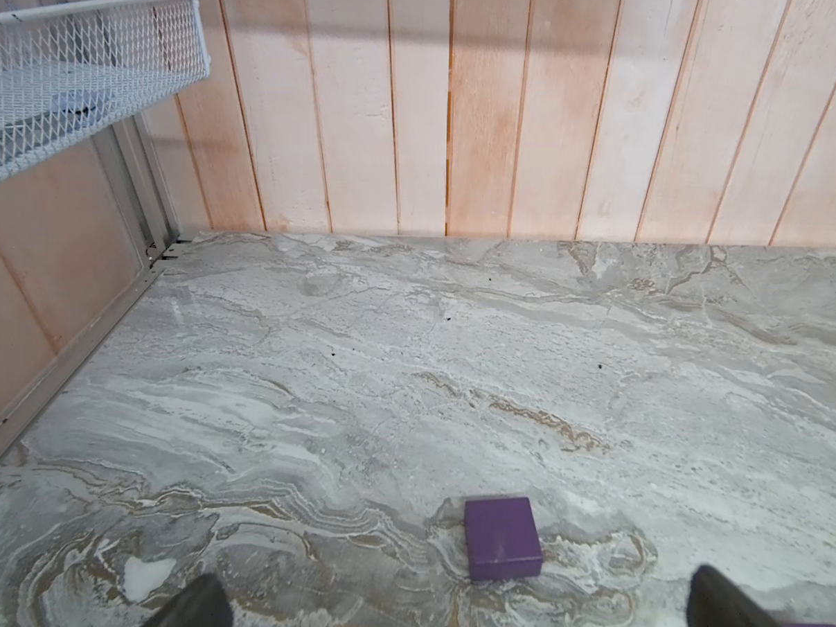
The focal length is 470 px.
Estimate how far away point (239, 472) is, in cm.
23.8
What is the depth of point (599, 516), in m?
0.226
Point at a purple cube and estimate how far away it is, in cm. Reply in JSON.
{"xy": [499, 519], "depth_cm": 20.8}
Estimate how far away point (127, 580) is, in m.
0.196
